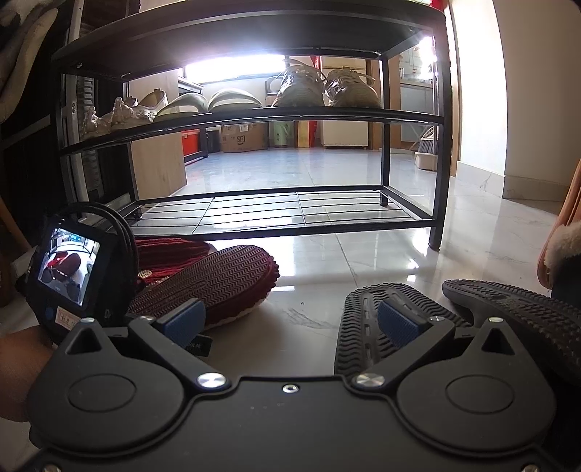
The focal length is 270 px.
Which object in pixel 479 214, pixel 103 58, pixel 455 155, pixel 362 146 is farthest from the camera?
pixel 362 146

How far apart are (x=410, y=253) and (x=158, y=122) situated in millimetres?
509

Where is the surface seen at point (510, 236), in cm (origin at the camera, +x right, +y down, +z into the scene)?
(55.6, -0.6, 52.6)

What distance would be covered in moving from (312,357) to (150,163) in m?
0.860

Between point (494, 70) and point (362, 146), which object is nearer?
point (494, 70)

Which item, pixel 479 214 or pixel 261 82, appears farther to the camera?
pixel 261 82

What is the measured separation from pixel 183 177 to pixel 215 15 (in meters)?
0.925

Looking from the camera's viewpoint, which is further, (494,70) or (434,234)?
(494,70)

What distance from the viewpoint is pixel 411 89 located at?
92.80 inches

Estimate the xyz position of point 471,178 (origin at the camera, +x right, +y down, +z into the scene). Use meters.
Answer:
(0.842, -0.280, 1.046)

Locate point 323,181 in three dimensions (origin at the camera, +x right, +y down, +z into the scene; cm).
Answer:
(13.9, -24.8, 116.0)

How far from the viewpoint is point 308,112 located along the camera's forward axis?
1.292 ft

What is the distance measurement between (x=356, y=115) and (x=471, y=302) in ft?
1.057

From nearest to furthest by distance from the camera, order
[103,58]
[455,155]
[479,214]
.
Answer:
1. [103,58]
2. [479,214]
3. [455,155]

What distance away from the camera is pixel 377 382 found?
0.182ft

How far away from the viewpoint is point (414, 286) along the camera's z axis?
38.2 cm

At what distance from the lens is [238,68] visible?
2681mm

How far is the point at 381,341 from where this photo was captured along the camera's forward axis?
0.202 metres

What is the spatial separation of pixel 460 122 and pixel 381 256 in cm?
108.2

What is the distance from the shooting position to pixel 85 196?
545 mm

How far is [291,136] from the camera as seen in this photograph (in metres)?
2.847

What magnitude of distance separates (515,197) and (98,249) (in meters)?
1.294

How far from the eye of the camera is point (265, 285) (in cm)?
32.5
